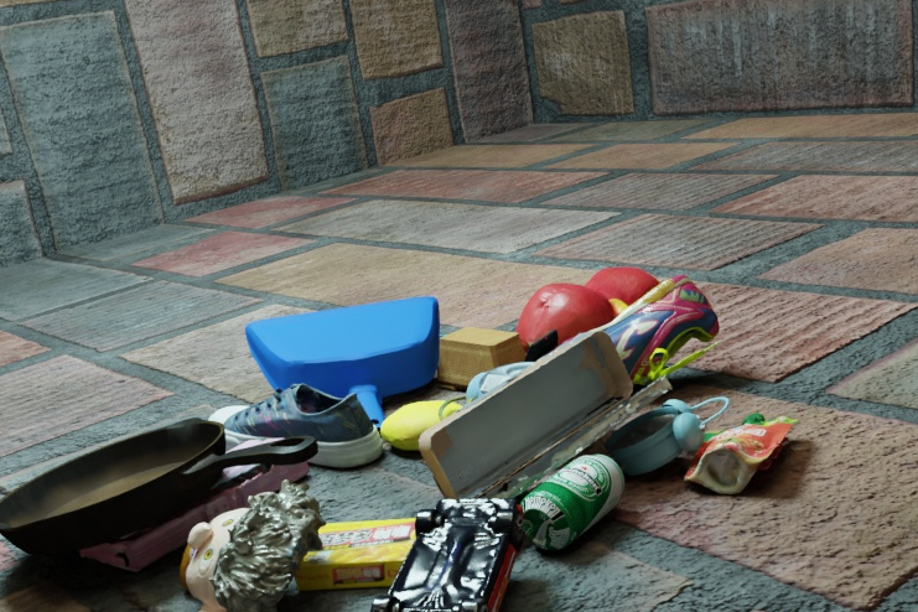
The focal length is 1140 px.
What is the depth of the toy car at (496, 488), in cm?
106.8
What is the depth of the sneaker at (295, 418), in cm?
123.5
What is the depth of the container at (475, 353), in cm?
133.5
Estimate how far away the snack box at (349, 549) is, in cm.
94.8
